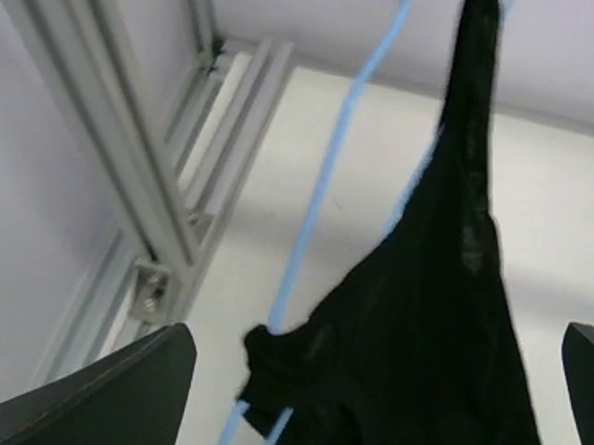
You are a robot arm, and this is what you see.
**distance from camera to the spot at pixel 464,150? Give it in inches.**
Along the camera's viewing axis, the spot at pixel 464,150 is 15.0 inches out.

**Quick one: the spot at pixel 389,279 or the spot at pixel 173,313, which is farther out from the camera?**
Measured from the camera, the farther of the spot at pixel 173,313 and the spot at pixel 389,279 is the spot at pixel 173,313.

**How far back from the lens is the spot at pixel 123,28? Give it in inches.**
The photo places the spot at pixel 123,28 at a depth of 14.6 inches.

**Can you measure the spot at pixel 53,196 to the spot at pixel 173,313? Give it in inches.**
The real-world distance between the spot at pixel 53,196 and the spot at pixel 173,313 is approximately 5.8 inches.

